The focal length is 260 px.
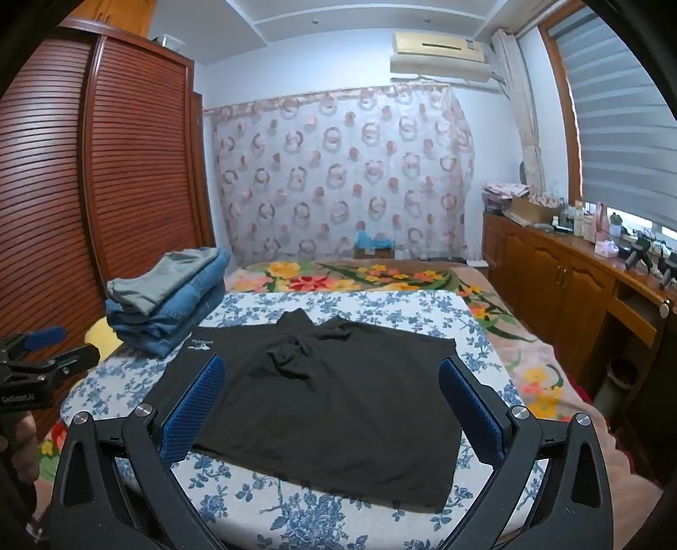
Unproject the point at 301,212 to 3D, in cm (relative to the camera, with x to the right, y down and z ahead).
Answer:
(-25.8, -58.6, 219.2)

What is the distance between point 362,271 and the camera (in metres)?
1.460

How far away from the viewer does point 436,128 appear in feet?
5.773

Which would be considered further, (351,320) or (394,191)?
(394,191)

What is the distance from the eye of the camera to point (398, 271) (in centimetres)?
140.6

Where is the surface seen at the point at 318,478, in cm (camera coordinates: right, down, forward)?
(-1.2, 18.2, 18.9)

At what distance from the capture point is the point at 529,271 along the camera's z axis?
4.362 feet

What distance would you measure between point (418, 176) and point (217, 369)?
218.6cm

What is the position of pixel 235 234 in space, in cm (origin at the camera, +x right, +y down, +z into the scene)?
(-90.7, -43.4, 233.0)

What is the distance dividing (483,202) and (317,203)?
147.5cm

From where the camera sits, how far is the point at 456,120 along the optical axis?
169.6 cm

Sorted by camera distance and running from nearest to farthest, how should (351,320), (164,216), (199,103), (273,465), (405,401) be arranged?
1. (273,465)
2. (405,401)
3. (351,320)
4. (164,216)
5. (199,103)

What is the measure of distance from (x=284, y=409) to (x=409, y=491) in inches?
6.66

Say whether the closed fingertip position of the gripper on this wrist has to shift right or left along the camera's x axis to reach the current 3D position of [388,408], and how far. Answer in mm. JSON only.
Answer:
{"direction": "right", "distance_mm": 63}

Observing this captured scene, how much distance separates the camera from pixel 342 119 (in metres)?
1.858

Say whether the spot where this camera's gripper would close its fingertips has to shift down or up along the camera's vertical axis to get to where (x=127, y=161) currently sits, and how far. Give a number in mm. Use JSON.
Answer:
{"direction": "up", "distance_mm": 537}

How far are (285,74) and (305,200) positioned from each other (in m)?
1.220

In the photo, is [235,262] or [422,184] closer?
[422,184]

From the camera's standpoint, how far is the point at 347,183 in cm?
206.4

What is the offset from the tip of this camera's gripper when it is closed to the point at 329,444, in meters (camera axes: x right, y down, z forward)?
(-0.003, 0.130, 0.098)

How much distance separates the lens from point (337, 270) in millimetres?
1484

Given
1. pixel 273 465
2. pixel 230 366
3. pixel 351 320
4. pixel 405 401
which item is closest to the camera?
pixel 273 465

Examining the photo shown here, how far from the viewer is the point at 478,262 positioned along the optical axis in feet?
6.708

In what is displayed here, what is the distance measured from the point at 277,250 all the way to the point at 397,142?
141.9cm

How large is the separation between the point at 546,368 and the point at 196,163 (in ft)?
6.038

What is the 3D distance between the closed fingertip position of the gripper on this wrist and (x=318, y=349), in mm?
255

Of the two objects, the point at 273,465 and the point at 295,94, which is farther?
the point at 295,94
